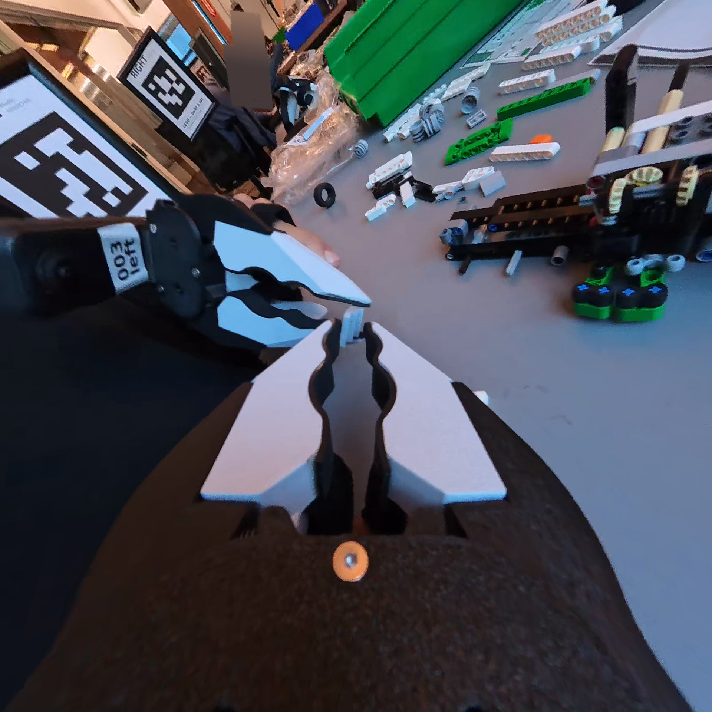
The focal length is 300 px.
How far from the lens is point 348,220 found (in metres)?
0.37

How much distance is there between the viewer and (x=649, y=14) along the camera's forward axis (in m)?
0.23

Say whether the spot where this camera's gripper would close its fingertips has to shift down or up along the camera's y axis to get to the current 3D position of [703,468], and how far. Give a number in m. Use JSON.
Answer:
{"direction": "down", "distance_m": 0.055}

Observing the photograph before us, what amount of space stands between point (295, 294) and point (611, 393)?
19.6cm

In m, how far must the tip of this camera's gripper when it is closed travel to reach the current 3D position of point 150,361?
0.22

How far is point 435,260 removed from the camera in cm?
23.8

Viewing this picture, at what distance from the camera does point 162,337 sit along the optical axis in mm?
298

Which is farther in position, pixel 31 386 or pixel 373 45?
pixel 373 45

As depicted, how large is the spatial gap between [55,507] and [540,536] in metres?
0.24

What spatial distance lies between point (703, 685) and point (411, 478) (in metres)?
0.11

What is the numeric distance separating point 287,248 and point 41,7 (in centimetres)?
545.1

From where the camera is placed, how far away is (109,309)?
278mm

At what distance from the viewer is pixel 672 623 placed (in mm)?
93

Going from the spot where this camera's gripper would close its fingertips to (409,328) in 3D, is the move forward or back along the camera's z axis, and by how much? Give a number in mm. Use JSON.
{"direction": "forward", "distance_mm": 66}

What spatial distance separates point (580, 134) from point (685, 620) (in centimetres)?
27.6

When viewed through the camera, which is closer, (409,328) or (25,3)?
(409,328)

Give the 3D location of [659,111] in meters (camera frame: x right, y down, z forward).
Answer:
(0.132, -0.106, 0.129)

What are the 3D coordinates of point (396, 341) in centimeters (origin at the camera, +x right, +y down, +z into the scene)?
(1.6, -0.6, 11.6)

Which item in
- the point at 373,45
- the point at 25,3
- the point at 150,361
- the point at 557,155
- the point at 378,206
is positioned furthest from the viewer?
the point at 25,3

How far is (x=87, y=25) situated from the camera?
3.57m

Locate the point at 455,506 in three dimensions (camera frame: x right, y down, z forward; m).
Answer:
(0.021, 0.031, 0.062)

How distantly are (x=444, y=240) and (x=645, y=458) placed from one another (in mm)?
163

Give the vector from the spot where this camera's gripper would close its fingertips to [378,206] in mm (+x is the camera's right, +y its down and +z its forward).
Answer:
(24, -144, 167)

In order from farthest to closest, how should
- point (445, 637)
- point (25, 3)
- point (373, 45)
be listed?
point (25, 3)
point (373, 45)
point (445, 637)

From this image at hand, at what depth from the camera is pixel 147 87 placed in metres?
1.23

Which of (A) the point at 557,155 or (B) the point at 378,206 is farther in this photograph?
(B) the point at 378,206

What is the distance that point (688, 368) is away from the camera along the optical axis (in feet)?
0.39
